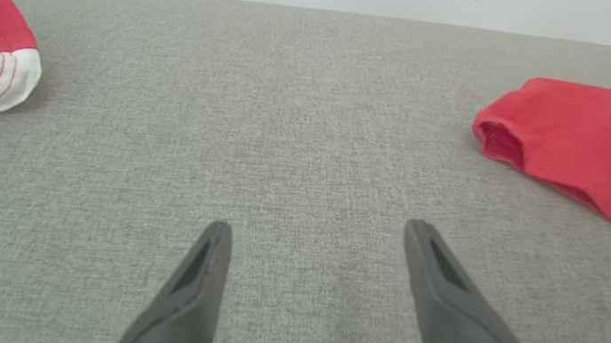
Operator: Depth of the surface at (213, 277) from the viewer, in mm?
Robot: 90
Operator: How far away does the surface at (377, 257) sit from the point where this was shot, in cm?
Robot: 17.2
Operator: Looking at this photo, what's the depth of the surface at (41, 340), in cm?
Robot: 13.7
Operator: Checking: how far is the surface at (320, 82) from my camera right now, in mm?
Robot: 268
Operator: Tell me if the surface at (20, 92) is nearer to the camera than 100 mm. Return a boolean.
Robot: False
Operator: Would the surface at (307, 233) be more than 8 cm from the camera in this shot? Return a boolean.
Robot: True
